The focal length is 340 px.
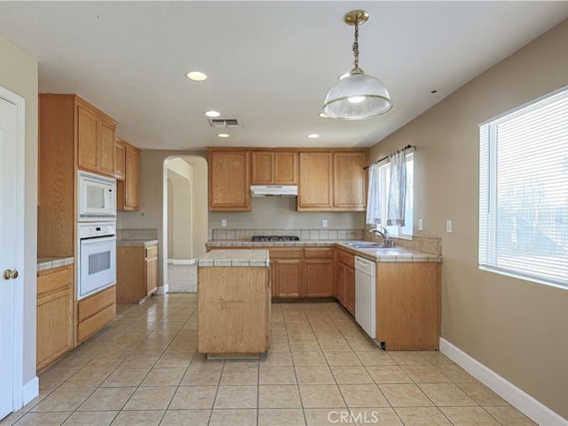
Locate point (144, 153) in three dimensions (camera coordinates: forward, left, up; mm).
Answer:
(5458, 2278, 975)

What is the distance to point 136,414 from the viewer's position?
213 cm

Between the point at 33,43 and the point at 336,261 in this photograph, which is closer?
the point at 33,43

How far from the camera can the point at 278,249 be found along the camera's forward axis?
4.96 m

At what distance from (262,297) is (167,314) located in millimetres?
2038

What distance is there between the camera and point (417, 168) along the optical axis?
3.67 meters

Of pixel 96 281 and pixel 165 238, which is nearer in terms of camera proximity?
pixel 96 281

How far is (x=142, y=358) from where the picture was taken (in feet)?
9.78

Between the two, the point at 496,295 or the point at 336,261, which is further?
the point at 336,261

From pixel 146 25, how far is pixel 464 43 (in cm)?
193

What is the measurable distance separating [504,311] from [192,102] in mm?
3091

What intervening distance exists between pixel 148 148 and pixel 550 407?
5495 millimetres

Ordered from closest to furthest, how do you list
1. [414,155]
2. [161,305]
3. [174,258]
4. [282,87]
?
[282,87]
[414,155]
[161,305]
[174,258]

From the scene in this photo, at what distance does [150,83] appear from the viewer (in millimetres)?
2731

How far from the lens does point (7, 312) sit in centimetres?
209

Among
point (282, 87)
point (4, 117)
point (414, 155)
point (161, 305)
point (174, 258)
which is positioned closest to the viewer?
point (4, 117)

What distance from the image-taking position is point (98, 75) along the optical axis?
8.47ft

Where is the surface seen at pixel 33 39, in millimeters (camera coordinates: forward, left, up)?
(2075, 1555, 1077)

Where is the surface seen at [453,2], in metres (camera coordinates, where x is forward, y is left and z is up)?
(1.72, -0.87, 1.08)

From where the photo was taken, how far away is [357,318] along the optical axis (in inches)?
146

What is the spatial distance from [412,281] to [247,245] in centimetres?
252

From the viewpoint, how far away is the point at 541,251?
6.84 ft

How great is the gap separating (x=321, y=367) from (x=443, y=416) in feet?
3.19
